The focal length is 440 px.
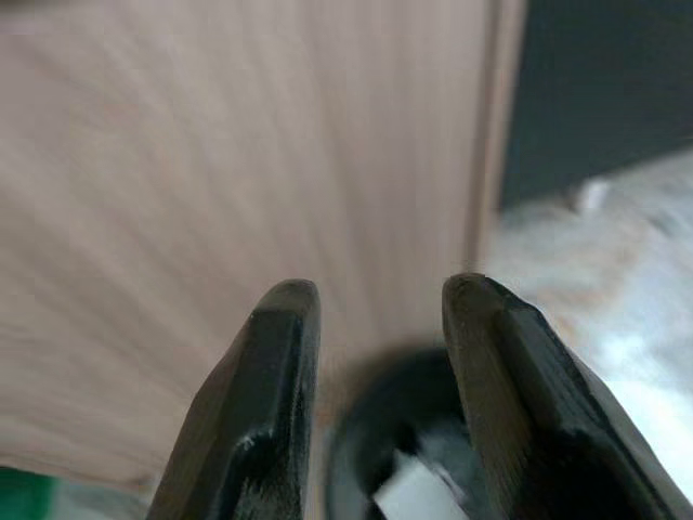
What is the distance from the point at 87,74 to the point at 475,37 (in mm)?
209

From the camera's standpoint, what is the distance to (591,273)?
0.802 metres

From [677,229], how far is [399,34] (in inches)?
32.91

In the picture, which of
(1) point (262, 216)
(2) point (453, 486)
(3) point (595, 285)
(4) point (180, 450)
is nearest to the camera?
(4) point (180, 450)

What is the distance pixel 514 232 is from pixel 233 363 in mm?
886

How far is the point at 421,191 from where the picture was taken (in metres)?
0.343

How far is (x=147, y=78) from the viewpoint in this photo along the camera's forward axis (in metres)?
0.218

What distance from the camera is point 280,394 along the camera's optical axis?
61 millimetres

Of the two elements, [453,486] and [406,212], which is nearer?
[406,212]

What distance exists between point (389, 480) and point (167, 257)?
444 mm

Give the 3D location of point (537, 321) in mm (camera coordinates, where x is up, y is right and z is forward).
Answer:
(-11, 31, 72)

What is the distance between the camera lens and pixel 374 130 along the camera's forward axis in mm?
285

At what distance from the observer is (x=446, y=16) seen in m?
0.241

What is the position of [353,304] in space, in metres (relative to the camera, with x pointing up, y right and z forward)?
(-0.048, 0.007, 0.439)

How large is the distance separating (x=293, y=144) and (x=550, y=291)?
2.213 ft

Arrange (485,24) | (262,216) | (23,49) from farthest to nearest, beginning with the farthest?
(262,216) > (485,24) > (23,49)

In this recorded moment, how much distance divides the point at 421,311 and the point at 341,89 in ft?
0.975

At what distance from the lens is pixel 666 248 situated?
31.64 inches

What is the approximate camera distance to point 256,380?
0.063 meters

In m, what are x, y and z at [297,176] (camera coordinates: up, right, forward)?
(0.054, -0.033, 0.293)

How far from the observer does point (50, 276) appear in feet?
0.964

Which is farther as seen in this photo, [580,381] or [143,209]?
[143,209]

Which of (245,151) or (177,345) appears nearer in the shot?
(245,151)
